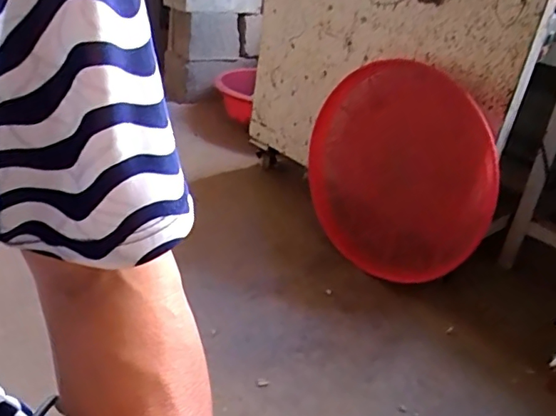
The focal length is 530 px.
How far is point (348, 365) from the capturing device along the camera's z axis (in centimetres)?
99.2

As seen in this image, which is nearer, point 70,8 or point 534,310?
point 70,8

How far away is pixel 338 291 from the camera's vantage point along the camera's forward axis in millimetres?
1209

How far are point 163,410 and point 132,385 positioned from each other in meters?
0.02

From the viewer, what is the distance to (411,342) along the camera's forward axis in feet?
3.62

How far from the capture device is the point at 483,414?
36.45 inches

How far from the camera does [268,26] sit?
145.9cm

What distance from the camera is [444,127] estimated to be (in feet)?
3.69

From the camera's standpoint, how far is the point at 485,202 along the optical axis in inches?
41.12

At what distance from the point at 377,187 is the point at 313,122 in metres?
0.27

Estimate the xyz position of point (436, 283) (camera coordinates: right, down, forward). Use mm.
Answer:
(378, 181, 1253)

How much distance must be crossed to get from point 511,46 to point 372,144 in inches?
15.90

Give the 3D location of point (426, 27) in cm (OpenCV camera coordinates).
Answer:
(31.9, -38.8, 112.9)

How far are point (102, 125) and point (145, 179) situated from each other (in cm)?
2.9

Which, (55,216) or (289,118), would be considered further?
(289,118)

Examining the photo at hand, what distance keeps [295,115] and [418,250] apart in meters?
0.53

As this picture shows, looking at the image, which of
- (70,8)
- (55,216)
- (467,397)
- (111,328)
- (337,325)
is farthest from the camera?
(337,325)

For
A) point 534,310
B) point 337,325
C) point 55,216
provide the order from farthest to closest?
1. point 534,310
2. point 337,325
3. point 55,216

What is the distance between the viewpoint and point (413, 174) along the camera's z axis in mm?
1222

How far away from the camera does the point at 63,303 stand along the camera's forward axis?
270mm

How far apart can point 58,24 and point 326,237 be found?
1.18 metres

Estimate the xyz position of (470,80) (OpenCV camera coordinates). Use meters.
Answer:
(0.398, -0.264, 1.089)

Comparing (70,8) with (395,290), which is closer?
(70,8)
